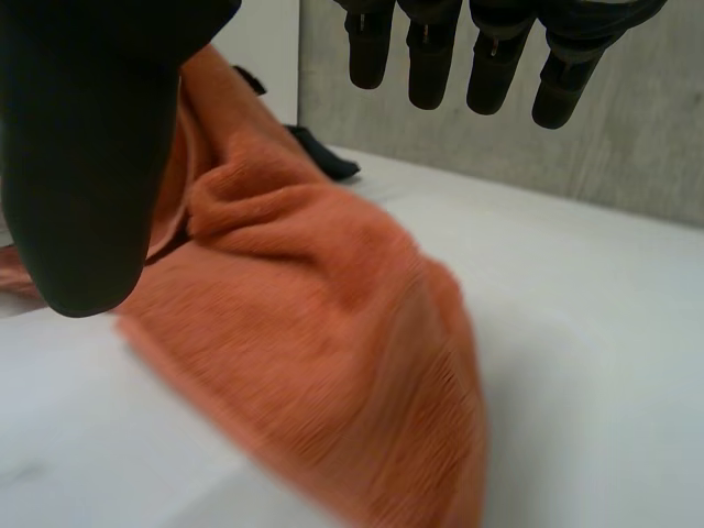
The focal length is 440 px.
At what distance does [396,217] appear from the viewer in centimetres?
48.5

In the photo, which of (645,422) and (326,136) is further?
(326,136)

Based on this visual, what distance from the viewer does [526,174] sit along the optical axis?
0.654 meters

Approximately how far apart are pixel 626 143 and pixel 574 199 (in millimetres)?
96

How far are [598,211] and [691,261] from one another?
0.150 m

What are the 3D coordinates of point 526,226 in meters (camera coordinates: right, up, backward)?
(0.202, 0.039, -0.489)

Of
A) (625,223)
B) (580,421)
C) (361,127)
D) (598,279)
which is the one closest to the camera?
(580,421)

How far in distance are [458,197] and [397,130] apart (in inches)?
9.65

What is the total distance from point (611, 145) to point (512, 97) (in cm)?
15.2

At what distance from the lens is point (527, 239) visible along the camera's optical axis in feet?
1.483

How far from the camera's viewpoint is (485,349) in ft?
0.885

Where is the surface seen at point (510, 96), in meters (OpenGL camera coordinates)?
(0.239, 0.241, -0.633)

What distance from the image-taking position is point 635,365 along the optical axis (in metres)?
0.256

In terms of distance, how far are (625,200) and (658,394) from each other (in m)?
0.437

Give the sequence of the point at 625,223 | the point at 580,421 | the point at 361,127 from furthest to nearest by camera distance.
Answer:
1. the point at 361,127
2. the point at 625,223
3. the point at 580,421

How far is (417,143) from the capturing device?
0.753 m

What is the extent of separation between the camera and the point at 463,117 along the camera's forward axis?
0.687 m

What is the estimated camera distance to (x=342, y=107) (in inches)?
32.77

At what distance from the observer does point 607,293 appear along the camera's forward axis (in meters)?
0.348

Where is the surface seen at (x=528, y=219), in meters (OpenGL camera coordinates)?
(0.215, 0.049, -0.515)

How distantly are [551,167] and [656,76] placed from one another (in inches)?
6.27

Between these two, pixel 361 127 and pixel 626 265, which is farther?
pixel 361 127
